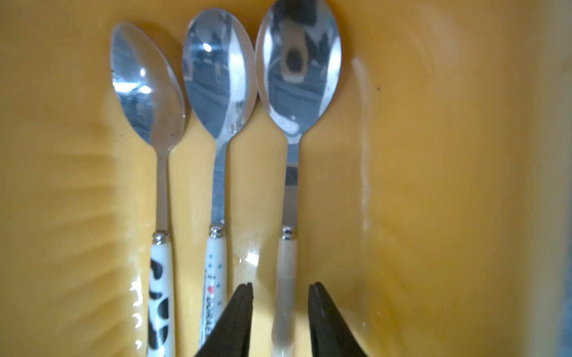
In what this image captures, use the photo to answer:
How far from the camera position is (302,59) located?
0.083 meters

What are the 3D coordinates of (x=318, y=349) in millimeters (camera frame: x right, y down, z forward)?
(12, 59, 76)

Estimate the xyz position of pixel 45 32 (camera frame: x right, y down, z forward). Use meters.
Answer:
(-0.098, -0.055, 0.079)

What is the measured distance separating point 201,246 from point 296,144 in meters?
0.073

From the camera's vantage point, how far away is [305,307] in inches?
4.08

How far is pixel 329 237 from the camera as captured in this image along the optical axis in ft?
0.327

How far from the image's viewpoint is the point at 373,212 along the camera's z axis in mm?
92

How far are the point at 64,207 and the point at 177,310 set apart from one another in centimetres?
7.6

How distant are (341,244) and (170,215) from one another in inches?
3.65

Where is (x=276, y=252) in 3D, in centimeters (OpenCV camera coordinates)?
(-0.5, 3.5, 10.5)

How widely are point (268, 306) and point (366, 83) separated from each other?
0.112 meters

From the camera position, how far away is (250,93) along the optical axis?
9.1 cm

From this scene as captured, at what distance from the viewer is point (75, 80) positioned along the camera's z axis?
9.2cm

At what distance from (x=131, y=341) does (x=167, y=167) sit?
104 mm

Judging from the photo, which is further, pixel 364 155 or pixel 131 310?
pixel 131 310

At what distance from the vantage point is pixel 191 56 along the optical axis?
8.8cm

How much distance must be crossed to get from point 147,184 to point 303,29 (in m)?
0.108

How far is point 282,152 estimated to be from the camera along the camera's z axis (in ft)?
0.326

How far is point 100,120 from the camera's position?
10.5cm

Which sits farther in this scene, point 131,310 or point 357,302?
point 131,310
